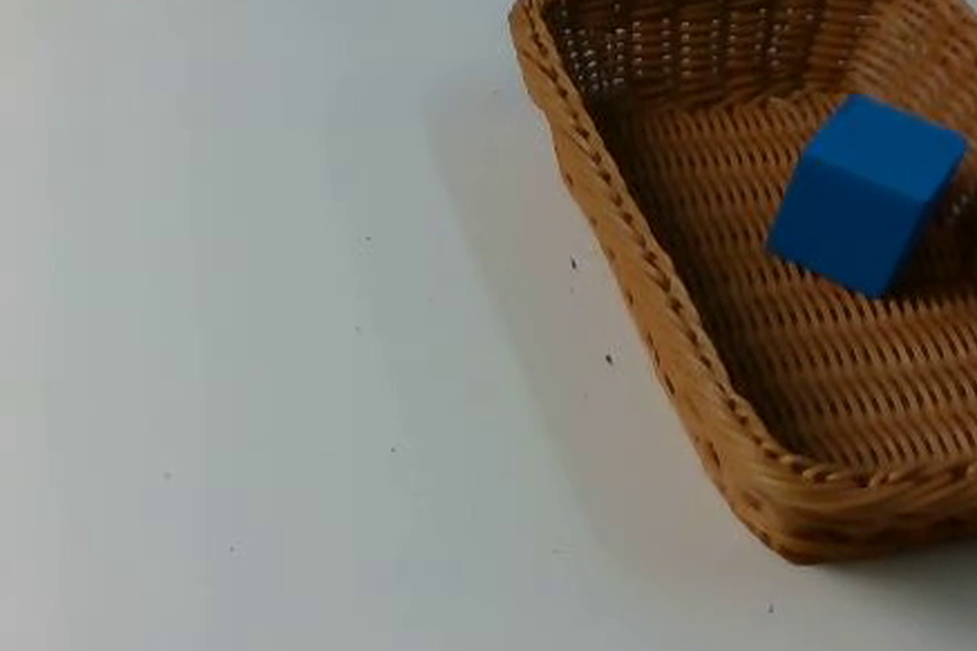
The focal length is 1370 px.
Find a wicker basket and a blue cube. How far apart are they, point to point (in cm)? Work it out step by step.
Wicker basket: pixel (837, 412), depth ≈ 51.2 cm
Blue cube: pixel (868, 184), depth ≈ 52.0 cm
Offset across the image ≈ 8.7 cm
Depth offset = 52.0 − 51.2 = 0.8 cm
Total distance = √(offset across the image² + depth offset²) = √(8.7² + 0.8²) = 8.7 cm
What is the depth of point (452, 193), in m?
0.610
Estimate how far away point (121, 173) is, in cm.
61.7
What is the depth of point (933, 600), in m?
0.471
